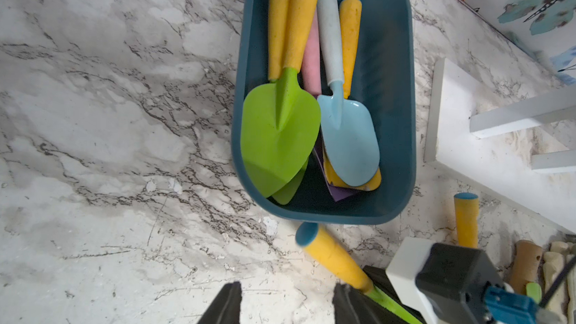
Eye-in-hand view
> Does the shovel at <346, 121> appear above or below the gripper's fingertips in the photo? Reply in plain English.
The shovel at <346, 121> appears above the gripper's fingertips in the photo.
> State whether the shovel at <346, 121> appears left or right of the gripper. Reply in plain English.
To center on the shovel at <346, 121>, the arm must translate right.
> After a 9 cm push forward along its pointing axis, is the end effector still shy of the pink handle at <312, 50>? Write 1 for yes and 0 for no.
1
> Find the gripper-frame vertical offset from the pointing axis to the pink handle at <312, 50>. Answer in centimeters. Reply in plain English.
For the arm to point straight at the pink handle at <312, 50>, its up/down shift in gripper coordinates is 7.8 cm up.
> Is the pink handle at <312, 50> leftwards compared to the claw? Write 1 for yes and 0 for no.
0
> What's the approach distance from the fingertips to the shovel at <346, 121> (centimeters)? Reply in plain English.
The shovel at <346, 121> lies ahead of the gripper tips, along the gripper axis, by 16.7 cm.
